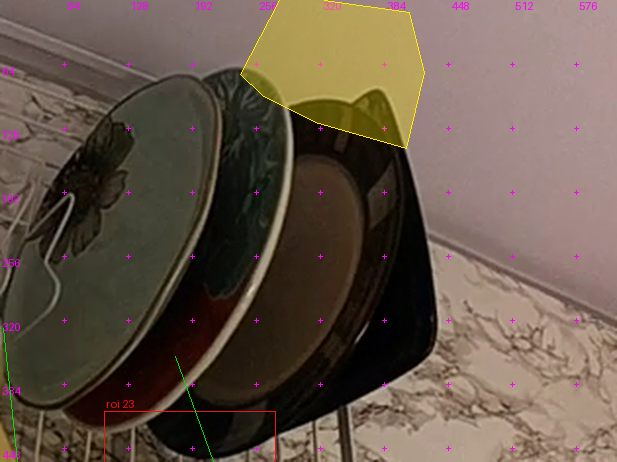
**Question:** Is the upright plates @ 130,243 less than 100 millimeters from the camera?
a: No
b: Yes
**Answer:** a

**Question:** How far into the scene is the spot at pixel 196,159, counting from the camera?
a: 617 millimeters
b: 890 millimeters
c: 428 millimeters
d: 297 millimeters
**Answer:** d

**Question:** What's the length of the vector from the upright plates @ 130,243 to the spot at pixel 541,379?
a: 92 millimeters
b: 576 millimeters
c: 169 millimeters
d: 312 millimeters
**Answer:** b

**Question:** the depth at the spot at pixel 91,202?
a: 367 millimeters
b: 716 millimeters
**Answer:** a

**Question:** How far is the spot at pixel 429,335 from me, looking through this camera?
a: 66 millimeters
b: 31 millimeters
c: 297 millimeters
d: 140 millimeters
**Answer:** c

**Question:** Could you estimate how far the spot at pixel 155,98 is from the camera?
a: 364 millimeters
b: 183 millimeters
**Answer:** a

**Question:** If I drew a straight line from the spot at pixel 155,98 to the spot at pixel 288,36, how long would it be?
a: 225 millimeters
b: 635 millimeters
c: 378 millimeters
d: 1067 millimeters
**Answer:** a

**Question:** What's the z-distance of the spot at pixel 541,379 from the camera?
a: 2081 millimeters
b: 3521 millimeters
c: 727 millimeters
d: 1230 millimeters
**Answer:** c

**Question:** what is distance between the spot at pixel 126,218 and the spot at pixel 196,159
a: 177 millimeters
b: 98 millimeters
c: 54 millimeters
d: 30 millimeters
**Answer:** c

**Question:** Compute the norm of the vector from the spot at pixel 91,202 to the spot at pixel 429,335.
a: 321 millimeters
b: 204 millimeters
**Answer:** b

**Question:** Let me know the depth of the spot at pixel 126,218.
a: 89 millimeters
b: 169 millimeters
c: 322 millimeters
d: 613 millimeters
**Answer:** c

